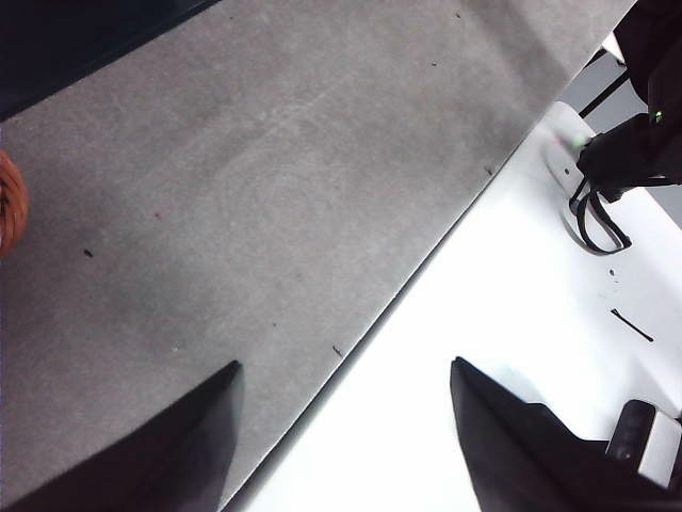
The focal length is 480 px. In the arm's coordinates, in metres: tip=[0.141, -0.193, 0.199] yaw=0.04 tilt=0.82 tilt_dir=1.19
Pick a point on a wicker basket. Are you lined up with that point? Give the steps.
Wicker basket: at (13, 189)
Going straight down, the gripper lands at: (227, 414)
Error right in the picture ≈ -0.111 m
Error up in the picture ≈ 0.086 m
Picture right, in the arm's axes = (cos(yaw), sin(yaw)) = (cos(0.04), sin(0.04)) = (0.999, 0.040)
Picture up, in the arm's axes = (-sin(yaw), cos(yaw)) = (-0.040, 0.999)
Move = error right × picture right + error up × picture up = -0.111 × (0.999, 0.040) + 0.086 × (-0.040, 0.999) = (-0.114, 0.081) m
Target = tip + move = (0.141, -0.193) + (-0.114, 0.081) = (0.027, -0.112) m
Distance to move = √((-0.114)² + 0.081²) = 0.140 m
Lined up (within 0.02 m)? 0.140 ≥ 0.02, so no
